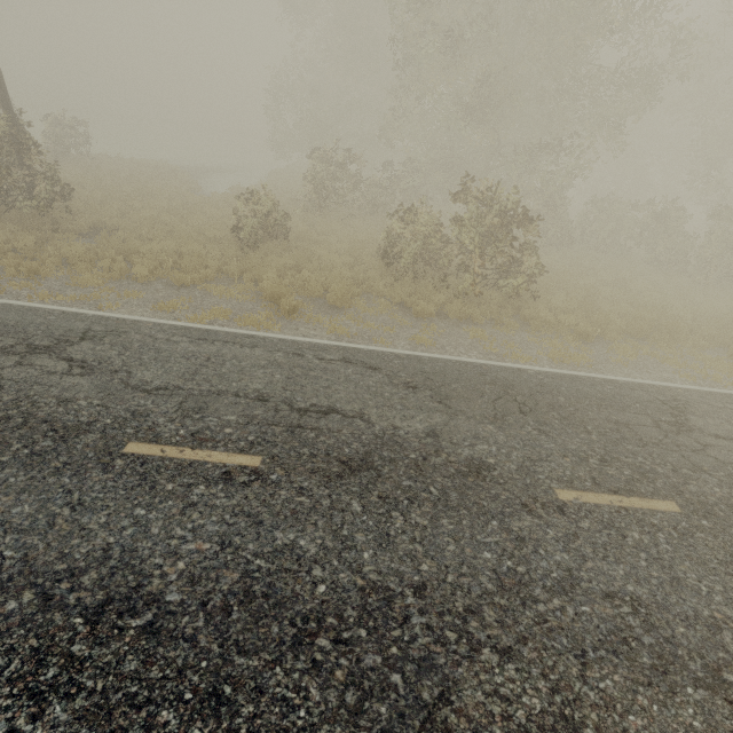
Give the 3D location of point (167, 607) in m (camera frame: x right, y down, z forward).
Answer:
(-1.84, 2.23, 3.39)

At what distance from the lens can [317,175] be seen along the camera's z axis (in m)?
16.9

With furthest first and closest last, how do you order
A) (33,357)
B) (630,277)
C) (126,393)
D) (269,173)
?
(269,173) > (630,277) > (33,357) > (126,393)

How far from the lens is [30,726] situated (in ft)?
8.80

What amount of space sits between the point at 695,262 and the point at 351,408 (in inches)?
933

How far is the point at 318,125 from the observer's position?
85.6 feet

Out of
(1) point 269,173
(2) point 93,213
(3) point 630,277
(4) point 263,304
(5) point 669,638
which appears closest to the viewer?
(5) point 669,638

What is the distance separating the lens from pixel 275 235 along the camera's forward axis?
13430mm

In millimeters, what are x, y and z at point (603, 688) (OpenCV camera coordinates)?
(2133, 2907, 3305)

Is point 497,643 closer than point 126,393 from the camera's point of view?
Yes

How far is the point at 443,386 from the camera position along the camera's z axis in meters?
7.03

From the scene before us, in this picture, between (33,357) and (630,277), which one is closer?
(33,357)

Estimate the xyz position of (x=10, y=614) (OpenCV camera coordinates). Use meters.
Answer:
(-3.10, 2.16, 3.20)

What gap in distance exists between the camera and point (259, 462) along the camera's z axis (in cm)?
488

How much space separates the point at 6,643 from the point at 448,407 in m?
5.82

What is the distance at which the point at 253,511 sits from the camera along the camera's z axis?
4.28m

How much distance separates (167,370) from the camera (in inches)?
249

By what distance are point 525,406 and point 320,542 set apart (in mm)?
4578

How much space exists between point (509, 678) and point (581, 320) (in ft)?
32.7

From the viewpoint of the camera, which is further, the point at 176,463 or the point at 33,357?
the point at 33,357

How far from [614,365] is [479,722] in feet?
28.2

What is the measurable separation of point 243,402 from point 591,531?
5.19 m

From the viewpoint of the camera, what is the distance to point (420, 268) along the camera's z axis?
499 inches
